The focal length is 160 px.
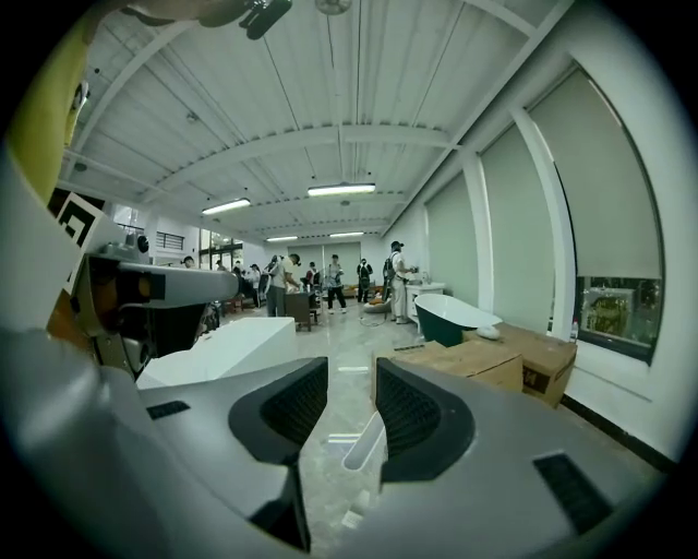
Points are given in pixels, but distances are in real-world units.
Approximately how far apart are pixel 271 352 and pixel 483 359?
4.588ft

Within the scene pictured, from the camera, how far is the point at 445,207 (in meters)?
2.516

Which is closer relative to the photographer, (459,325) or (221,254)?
(459,325)

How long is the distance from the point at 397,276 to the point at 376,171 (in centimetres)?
200.9

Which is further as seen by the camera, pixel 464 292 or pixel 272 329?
pixel 464 292

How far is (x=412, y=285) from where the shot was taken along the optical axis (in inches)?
114.56

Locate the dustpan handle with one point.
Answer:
(366, 443)

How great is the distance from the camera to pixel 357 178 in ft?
9.453

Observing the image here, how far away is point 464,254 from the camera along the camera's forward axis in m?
2.171

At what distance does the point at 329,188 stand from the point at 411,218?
2.189 m

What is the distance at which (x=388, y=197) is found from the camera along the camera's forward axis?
350.9 centimetres

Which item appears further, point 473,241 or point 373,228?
point 373,228

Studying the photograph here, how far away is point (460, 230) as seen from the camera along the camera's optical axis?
7.175 ft

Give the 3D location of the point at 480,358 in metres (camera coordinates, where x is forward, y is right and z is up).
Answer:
(0.544, 0.549, -0.336)

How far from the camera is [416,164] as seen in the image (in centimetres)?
239.0

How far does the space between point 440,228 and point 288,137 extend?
2.832 meters

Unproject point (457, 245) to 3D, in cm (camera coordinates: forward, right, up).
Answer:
(230.7, 170.2, 53.2)

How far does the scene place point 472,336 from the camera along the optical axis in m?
1.064
